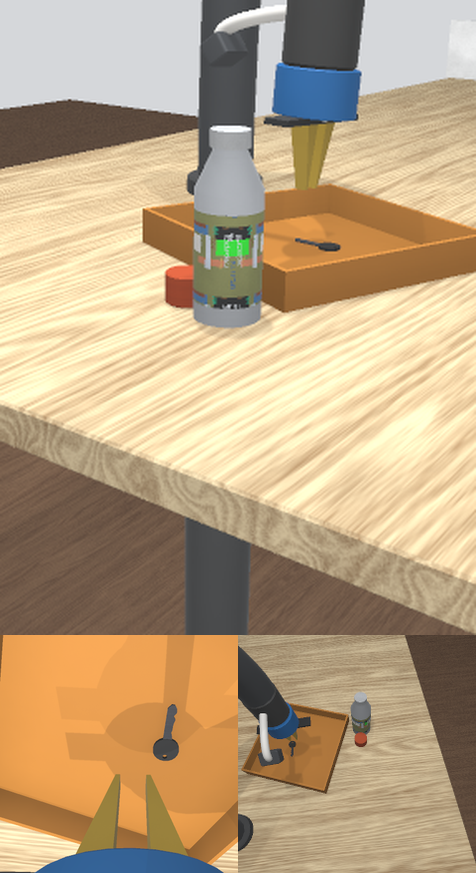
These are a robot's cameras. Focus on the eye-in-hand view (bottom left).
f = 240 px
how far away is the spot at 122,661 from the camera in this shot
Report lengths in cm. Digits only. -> 16.0
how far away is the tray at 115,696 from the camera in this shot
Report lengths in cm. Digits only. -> 17.5
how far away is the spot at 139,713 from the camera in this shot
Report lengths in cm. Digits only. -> 17.9
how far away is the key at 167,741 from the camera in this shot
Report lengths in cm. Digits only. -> 18.7
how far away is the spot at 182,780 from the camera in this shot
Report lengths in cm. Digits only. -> 21.1
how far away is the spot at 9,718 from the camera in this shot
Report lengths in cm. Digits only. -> 19.7
